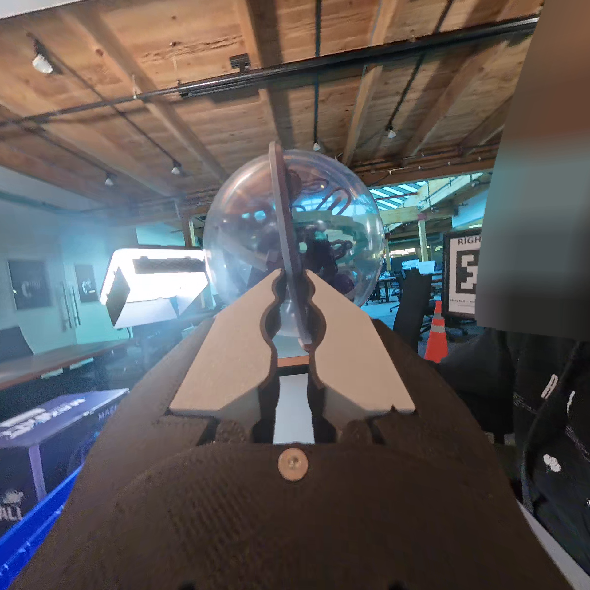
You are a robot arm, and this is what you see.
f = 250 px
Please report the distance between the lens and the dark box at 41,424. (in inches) 15.6 inches.
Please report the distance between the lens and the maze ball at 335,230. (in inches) 6.1 inches.
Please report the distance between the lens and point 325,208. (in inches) 6.0 inches.
